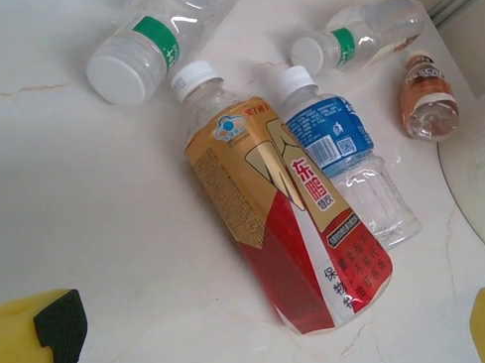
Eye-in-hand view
If the arm picks up the red bottle near (x=285, y=223) and sets it down on the small orange bottle near (x=426, y=104), is its sideways motion in the image leftward? Answer: No
If the photo is trimmed a little at a time from the bottom, which of the small orange bottle near (x=426, y=104) or the red bottle near (x=285, y=223) gets cut off first? Answer: The red bottle
Was the camera aimed too far right to have the small orange bottle near (x=426, y=104) centred? Answer: No
If the camera's far clipping plane were pulled steadily inward, which of the small orange bottle near (x=426, y=104) or the red bottle near (x=285, y=223) would get clipped first? Answer: The small orange bottle
